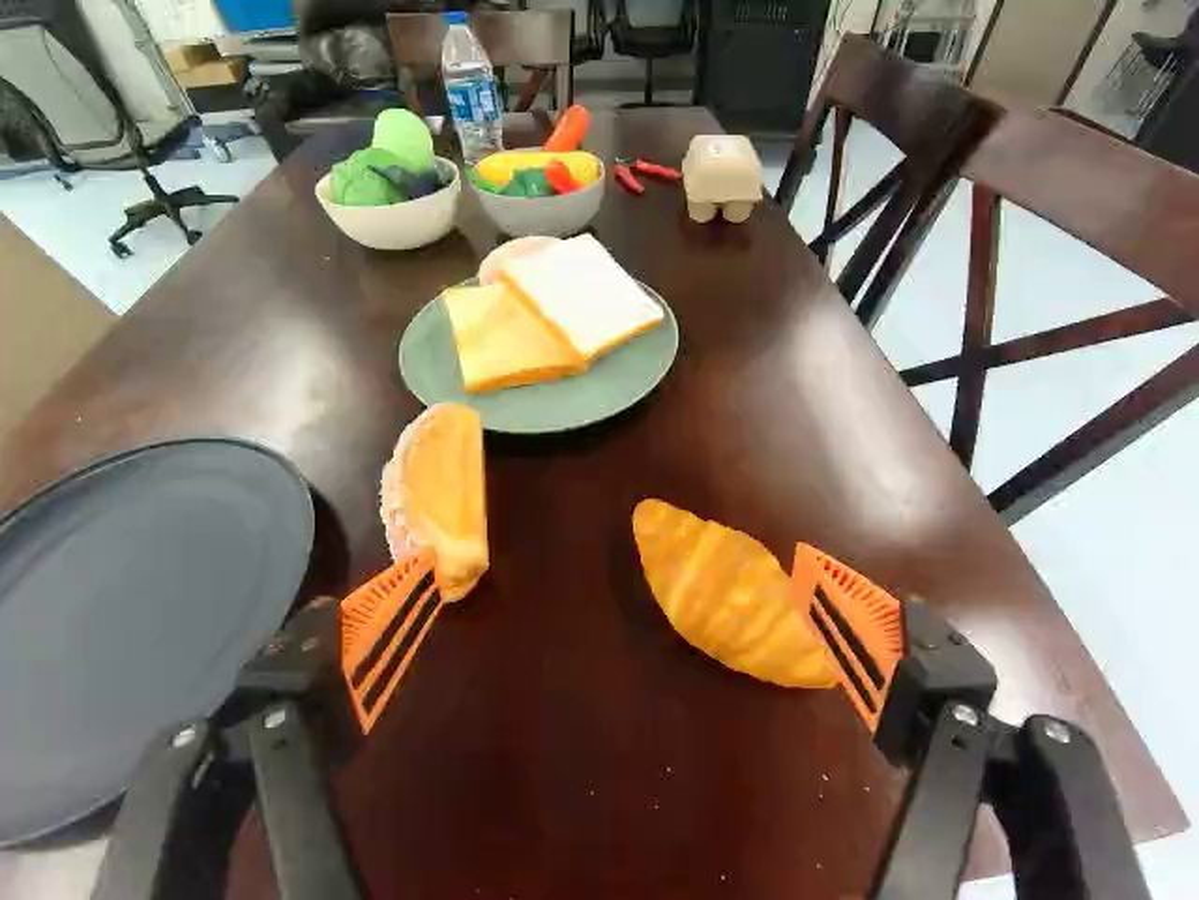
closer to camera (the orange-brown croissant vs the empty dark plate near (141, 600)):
The orange-brown croissant.
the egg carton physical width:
9.5 cm.
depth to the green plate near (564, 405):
37.5 cm.
